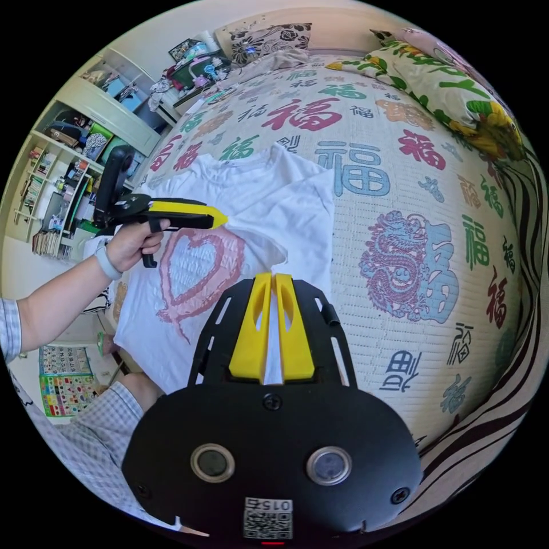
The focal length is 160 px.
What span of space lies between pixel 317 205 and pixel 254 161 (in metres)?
0.202

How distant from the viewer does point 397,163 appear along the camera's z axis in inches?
8.80

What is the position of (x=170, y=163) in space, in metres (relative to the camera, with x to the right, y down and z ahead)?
(-0.454, -0.492, 0.496)

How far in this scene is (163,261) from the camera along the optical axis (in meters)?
0.366

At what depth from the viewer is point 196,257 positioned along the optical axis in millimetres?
324

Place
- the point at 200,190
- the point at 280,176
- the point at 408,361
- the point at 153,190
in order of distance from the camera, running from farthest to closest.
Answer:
the point at 153,190
the point at 200,190
the point at 280,176
the point at 408,361

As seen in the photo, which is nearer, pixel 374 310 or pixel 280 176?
pixel 374 310

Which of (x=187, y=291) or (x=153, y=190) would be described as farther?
(x=153, y=190)

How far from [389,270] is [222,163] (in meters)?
0.464

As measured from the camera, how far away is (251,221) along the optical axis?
291mm

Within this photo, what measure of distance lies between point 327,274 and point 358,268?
0.049 meters

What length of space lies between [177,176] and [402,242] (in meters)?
0.612

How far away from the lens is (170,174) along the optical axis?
46.9 centimetres

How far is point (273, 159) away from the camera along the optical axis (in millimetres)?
307

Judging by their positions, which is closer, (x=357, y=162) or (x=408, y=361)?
(x=408, y=361)

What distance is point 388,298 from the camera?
0.683 feet

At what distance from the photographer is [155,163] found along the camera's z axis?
1.777 ft

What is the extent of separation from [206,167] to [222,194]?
157 mm

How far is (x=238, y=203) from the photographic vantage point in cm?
31.4

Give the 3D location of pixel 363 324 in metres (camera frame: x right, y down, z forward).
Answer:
(0.134, 0.070, 0.216)

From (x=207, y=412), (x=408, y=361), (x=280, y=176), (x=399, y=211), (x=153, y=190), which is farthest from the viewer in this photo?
(x=153, y=190)

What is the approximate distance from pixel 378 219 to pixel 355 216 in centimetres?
4.0

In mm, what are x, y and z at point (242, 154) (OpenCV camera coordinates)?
(-86, -320, 342)
